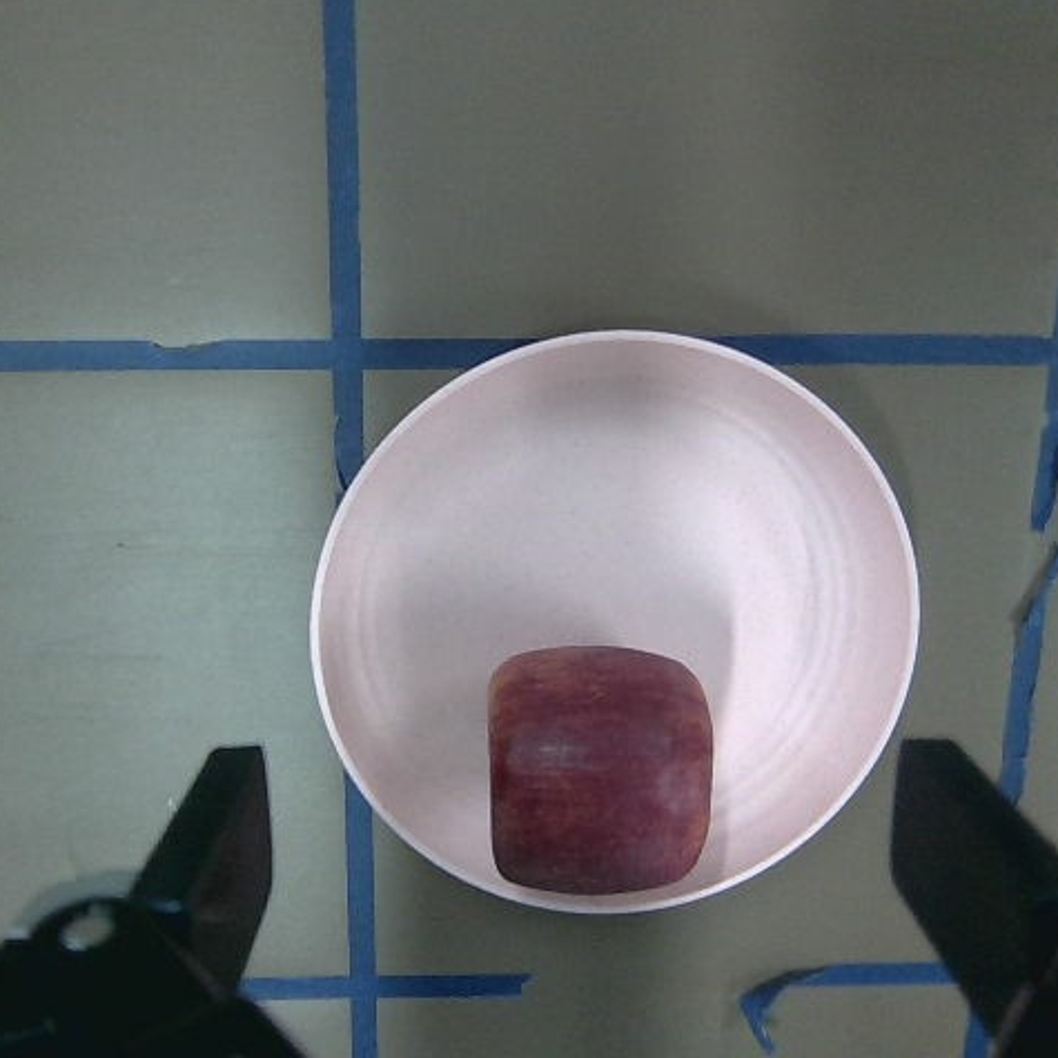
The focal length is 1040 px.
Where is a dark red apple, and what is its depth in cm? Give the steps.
Location: (602, 729)
Edge pixels: (600, 647), (600, 892)
Span in the image = 892 - 647 = 245 px
True span ≈ 7.1 cm
Depth = focal length × true span / span in the image = 1040 × 7.1 / 245 = 30.1 cm
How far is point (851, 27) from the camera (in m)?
0.324
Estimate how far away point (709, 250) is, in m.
0.338
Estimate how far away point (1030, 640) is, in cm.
37.1
